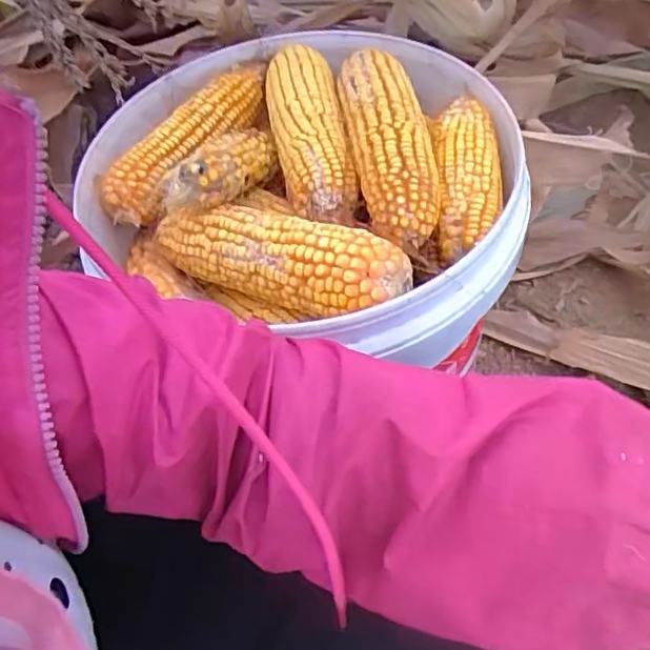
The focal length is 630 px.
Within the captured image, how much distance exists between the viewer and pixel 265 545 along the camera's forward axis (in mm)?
282

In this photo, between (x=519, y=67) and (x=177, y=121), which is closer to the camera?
(x=177, y=121)

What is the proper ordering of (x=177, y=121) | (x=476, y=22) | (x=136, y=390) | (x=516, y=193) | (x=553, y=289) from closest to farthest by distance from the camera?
(x=136, y=390) → (x=516, y=193) → (x=177, y=121) → (x=476, y=22) → (x=553, y=289)

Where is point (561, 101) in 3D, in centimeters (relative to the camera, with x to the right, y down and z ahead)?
(35.2, -33.3, 93.9)

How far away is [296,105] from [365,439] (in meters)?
0.286

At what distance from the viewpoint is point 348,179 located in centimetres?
41.7

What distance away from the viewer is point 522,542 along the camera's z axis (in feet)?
0.743

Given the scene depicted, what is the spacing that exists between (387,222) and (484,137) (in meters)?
0.106

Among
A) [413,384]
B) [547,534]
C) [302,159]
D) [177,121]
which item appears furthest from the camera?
[177,121]

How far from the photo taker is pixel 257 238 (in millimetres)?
379

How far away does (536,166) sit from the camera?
0.510m

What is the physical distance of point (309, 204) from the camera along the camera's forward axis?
420 millimetres

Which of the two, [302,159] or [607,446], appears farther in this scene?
[302,159]

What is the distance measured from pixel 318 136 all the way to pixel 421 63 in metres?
0.120

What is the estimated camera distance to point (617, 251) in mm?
847

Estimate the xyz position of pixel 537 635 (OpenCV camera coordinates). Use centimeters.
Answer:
(8.0, 11.7, 23.8)

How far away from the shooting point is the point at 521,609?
233 millimetres

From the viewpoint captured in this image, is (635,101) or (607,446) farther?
(635,101)

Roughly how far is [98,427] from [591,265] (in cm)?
76.7

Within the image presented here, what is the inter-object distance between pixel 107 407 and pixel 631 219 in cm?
84.5

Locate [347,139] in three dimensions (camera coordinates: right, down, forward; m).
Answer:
(0.015, -0.127, 0.431)

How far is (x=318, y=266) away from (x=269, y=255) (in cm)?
3.5

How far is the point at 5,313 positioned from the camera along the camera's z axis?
0.205 m
